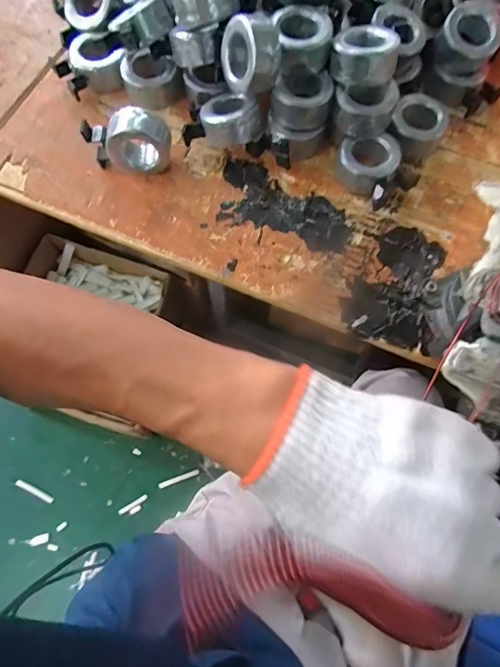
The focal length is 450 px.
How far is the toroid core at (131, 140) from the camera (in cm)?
50.8
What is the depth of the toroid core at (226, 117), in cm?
52.5
